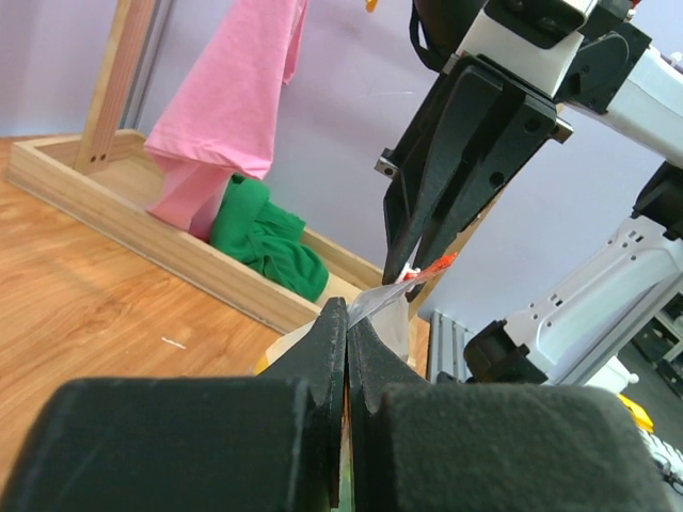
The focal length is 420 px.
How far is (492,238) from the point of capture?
0.79 m

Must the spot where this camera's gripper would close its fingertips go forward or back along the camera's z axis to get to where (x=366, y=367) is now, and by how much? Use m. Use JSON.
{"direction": "back", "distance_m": 0.062}

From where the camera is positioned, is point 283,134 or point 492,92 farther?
point 283,134

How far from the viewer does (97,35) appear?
26.12 inches

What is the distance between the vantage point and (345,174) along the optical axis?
0.79 m

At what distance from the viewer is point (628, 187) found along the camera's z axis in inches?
28.20

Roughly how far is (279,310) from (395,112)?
16.75 inches

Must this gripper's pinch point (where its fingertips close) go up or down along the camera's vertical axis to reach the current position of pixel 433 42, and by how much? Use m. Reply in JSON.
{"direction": "up", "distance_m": 0.166}

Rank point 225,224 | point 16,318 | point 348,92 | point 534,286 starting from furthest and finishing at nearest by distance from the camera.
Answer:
point 534,286, point 348,92, point 225,224, point 16,318

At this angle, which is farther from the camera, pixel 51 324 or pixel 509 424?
pixel 51 324

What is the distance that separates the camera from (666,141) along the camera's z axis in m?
0.35

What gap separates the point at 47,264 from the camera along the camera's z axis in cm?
43.9

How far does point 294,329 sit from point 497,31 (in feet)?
1.33

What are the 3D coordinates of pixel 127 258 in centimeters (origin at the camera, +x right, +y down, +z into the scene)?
(-27.1, -0.1, 51.0)

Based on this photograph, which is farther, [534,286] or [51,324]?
[534,286]

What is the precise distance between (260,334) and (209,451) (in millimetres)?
501

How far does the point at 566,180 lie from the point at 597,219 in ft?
0.30

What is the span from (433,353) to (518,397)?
68.9 cm

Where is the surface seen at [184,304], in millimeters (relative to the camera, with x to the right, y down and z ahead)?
(-195, 53, 493)

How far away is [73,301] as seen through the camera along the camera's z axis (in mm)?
415

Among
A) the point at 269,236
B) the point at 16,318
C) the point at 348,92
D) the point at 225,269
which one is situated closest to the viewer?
the point at 16,318

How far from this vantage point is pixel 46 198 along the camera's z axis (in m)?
0.52

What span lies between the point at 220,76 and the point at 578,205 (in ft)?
2.12

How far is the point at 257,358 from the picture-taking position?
47.9cm

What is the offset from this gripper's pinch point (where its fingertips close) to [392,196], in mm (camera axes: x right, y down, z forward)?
(30, -60, 126)

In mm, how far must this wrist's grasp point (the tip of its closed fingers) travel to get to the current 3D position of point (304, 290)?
486

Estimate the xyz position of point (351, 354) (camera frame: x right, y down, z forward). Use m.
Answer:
(0.001, 0.022, 0.095)
